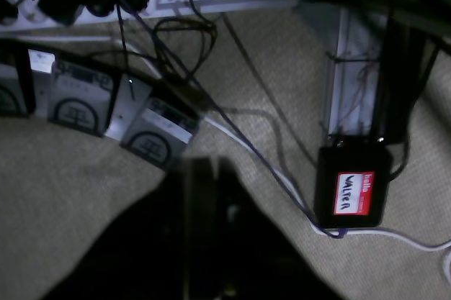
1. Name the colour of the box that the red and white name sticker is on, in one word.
Black
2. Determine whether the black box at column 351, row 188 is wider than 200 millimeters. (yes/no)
No.
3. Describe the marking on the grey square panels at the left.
Each has a dark circle outline with lines inside it.
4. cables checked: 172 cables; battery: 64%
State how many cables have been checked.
172 cables
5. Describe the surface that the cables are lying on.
The cables lie on a greyish-beige surface that looks like carpet.
